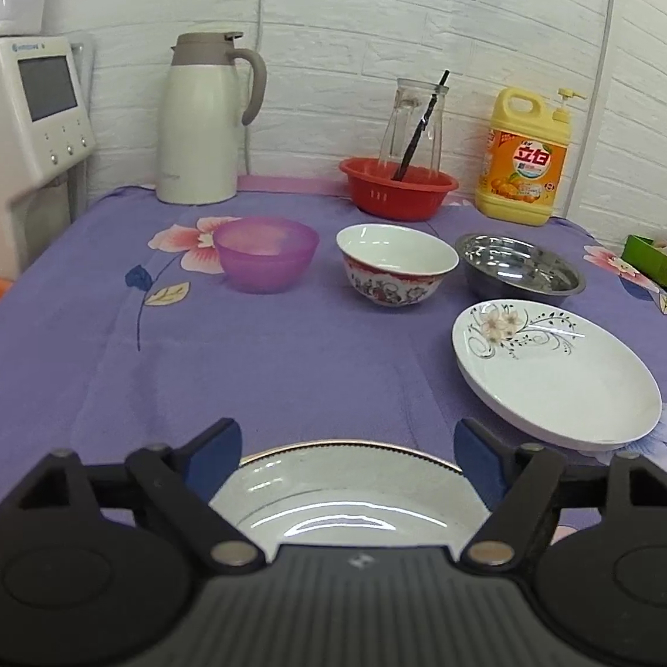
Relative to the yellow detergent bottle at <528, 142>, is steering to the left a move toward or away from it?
away from

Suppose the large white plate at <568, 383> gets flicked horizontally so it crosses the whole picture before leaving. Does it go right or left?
left

